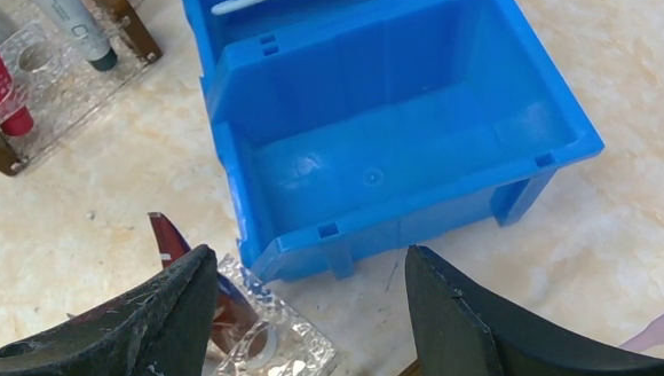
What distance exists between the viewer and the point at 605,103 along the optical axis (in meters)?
0.427

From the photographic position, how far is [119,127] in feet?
1.560

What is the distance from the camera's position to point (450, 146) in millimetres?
425

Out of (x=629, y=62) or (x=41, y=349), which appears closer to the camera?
(x=41, y=349)

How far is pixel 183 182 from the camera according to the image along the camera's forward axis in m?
0.443

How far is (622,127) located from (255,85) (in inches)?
12.04

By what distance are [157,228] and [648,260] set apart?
1.153 ft

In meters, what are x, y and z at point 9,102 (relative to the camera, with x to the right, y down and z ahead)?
(-0.280, -0.074, 0.423)

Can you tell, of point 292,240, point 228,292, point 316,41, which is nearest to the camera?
point 228,292

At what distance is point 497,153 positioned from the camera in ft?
1.364

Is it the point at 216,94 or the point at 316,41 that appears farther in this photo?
the point at 216,94

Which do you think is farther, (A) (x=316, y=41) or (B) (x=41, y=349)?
(A) (x=316, y=41)

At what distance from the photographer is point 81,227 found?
1.436ft

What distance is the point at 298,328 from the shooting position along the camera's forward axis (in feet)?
1.112

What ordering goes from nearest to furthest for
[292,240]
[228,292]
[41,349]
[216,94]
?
[41,349]
[228,292]
[292,240]
[216,94]

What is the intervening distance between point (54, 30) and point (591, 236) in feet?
1.616

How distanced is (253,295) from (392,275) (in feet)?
0.394

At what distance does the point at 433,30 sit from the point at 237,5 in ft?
0.621

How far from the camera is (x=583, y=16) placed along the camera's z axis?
0.465m

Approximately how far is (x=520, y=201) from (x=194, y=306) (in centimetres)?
27.9

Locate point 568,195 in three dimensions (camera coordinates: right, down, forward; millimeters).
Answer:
(190, 6, 398)

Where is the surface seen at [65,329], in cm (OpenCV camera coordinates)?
(-4.6, 2.4, 8.5)

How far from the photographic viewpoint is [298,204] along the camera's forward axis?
0.419 meters
